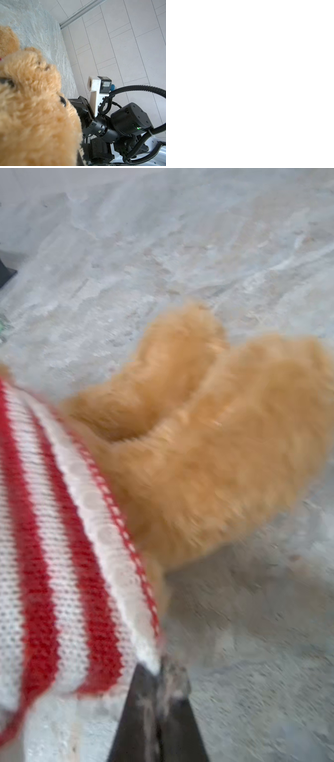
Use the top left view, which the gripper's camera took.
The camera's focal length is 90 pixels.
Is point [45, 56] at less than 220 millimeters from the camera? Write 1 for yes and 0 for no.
0
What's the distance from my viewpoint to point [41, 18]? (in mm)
467
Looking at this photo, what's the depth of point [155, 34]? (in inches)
25.6
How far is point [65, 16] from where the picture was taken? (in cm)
71.3
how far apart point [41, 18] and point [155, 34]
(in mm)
658
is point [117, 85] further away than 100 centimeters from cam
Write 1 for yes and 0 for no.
0
